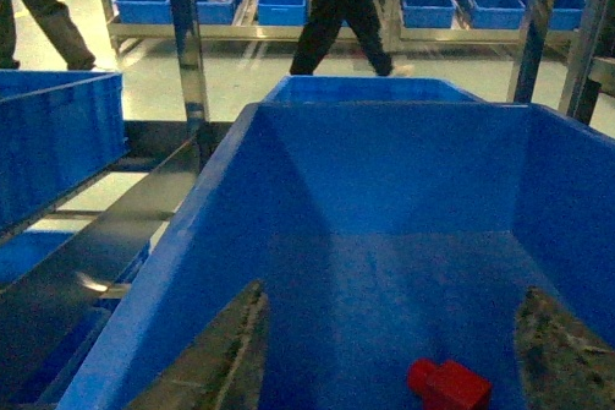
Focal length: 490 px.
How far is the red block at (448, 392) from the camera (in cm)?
36.6
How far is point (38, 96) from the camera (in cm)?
68.9
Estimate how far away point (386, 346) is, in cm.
43.5
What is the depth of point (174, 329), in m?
0.215
